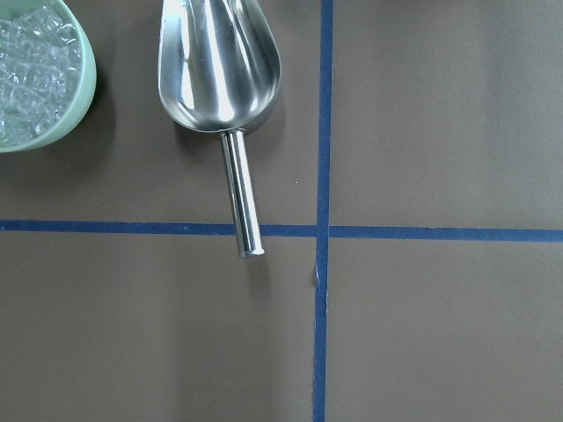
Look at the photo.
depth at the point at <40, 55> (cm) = 33.2
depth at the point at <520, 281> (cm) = 33.2
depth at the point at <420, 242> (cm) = 33.8
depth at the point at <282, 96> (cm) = 34.9
